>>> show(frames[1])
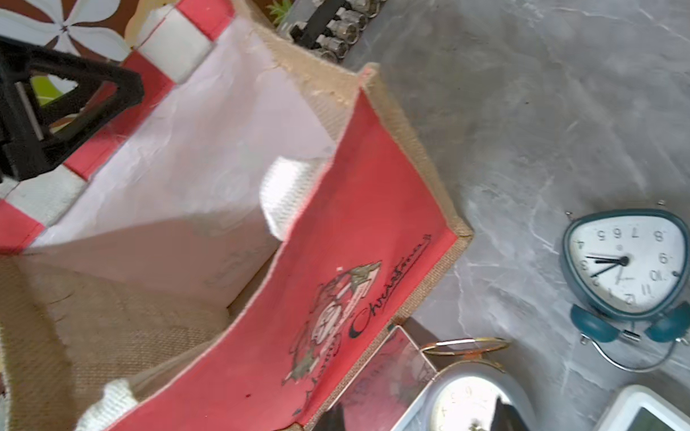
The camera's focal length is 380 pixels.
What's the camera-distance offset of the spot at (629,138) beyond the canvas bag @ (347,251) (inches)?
2.7 inches
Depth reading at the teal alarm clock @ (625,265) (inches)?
10.1 inches
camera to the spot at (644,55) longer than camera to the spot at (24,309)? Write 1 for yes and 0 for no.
1
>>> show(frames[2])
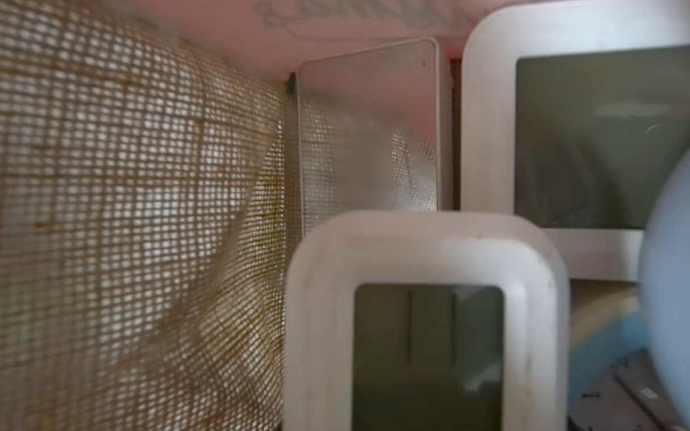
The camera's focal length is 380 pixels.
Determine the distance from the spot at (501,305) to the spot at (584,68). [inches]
2.5 inches
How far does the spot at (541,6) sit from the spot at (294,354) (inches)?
3.8 inches
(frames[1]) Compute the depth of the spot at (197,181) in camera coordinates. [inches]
13.4 inches
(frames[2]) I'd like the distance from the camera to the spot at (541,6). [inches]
3.6 inches
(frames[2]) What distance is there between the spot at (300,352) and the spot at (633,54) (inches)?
3.9 inches
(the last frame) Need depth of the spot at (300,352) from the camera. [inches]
2.8 inches
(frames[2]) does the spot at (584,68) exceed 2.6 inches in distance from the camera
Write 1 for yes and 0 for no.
1
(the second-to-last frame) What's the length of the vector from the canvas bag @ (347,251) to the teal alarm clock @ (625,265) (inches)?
8.2 inches
